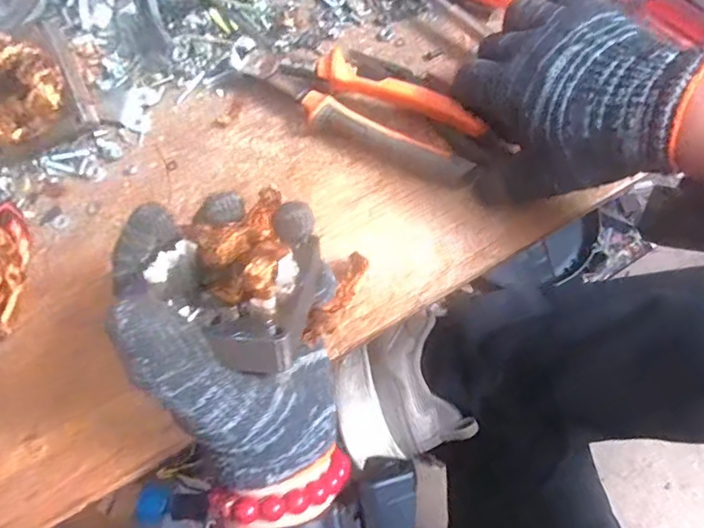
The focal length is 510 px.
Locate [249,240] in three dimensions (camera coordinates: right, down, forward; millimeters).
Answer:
(-51, -12, 263)

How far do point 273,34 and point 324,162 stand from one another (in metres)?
0.129

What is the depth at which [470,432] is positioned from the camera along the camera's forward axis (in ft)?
1.408

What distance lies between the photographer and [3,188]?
38.1 cm

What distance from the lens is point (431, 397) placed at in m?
0.435

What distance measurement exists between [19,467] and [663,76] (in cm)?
41.0

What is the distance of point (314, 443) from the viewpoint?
10.33 inches

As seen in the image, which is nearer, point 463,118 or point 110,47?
point 463,118

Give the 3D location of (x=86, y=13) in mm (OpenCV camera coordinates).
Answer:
(-213, -202, 429)

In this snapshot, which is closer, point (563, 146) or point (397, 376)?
point (563, 146)

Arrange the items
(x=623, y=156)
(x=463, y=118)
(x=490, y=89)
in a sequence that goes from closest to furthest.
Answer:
(x=623, y=156) < (x=490, y=89) < (x=463, y=118)

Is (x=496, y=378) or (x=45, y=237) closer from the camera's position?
(x=45, y=237)

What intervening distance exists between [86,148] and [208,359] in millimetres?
248

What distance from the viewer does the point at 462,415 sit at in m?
0.432

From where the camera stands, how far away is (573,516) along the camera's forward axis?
0.397 metres

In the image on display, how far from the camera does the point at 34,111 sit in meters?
0.350

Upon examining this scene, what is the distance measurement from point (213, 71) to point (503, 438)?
37.7 cm

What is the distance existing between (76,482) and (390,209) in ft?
0.822

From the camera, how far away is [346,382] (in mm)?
467

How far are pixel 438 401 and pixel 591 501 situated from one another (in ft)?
0.487

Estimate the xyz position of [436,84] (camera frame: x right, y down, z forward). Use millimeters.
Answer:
(63, -133, 376)

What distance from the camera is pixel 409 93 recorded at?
347mm

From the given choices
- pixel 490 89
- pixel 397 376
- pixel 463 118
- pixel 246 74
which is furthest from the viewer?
pixel 397 376
